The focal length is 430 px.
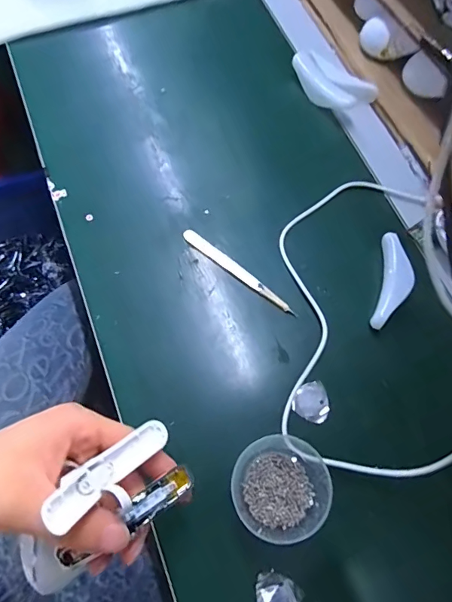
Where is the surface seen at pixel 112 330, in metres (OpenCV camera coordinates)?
(-0.098, 0.026, 0.375)

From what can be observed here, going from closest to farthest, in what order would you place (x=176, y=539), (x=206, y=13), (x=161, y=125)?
1. (x=176, y=539)
2. (x=161, y=125)
3. (x=206, y=13)

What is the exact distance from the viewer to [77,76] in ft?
1.559

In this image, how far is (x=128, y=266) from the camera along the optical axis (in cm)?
39.7

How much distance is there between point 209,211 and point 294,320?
133mm

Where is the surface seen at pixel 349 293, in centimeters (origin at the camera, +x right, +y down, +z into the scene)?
(11.0, -0.6, 38.7)

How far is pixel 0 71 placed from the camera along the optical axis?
981mm

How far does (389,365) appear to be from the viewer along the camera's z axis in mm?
363

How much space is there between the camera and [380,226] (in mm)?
413

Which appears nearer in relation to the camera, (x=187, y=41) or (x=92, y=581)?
(x=92, y=581)

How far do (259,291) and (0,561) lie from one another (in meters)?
0.334

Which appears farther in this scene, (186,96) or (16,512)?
(186,96)

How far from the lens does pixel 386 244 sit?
1.276 feet

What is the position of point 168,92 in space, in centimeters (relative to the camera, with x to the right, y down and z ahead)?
(-6.2, -22.5, 46.9)

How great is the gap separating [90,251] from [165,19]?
0.305 m

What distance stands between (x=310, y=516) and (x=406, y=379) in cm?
13.7

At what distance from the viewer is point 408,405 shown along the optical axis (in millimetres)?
348

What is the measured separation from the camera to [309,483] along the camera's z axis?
310mm

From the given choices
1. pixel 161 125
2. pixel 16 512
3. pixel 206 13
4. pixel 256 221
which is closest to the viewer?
pixel 16 512

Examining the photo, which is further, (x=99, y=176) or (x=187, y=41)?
(x=187, y=41)

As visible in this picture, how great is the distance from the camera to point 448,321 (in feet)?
1.258

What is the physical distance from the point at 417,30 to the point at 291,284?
26.2 cm

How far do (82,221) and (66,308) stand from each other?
0.795 feet
